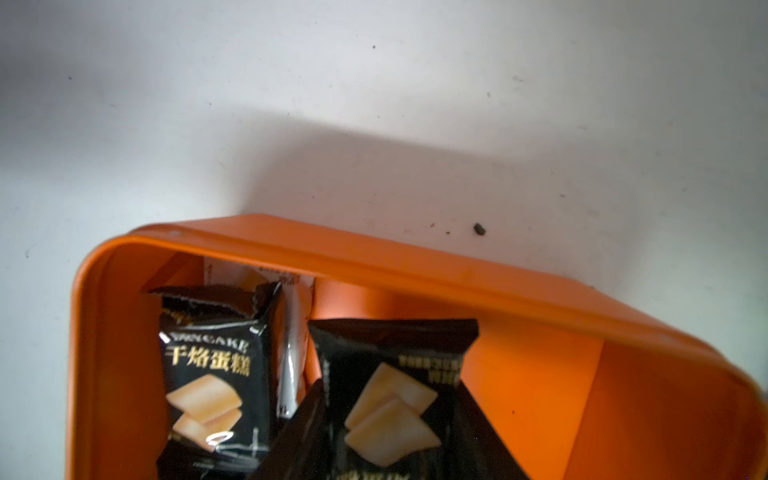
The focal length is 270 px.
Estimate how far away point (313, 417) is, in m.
0.074
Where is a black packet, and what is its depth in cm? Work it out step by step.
Location: (214, 319)
Opposite edges: (165, 384), (274, 380)
Span in the image = √((274 - 165)² + (384 - 380)²) = 109 px
Physical span ≈ 4.1 cm
Distance from the camera = focal length · physical span / span in the image = 270 · 4.1 / 109 = 10.2 cm
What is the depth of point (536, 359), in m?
0.124
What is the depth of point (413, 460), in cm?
7.4
